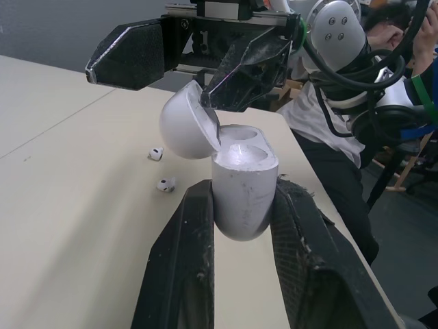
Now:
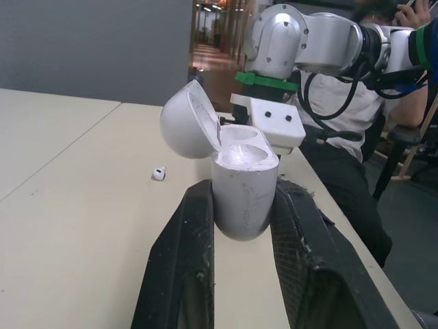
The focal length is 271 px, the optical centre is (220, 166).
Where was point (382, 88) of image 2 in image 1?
moved
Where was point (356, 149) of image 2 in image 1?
[355, 154]
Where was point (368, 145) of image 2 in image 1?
[367, 152]
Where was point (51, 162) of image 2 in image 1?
[46, 132]
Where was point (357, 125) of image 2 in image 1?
hidden
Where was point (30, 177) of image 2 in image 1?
[23, 143]
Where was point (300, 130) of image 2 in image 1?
moved
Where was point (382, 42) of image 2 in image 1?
moved
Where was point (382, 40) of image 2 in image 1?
moved
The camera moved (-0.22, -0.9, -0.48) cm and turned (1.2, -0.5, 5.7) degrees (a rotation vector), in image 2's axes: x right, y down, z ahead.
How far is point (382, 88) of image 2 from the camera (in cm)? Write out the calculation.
Same point in image 1: it moved, so can't triangulate
Estimated depth ≈ 32.7 cm
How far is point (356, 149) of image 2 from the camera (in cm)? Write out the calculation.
Same point in image 1: (355, 154)
Lens distortion: small
Without the rotation = (355, 154) rotated by (-1.2, 0.5, -5.7) degrees = (356, 146)
Disparity in y = 146 - 149 = -3 px, too small to triangulate
Estimated depth ≈ 98.7 cm
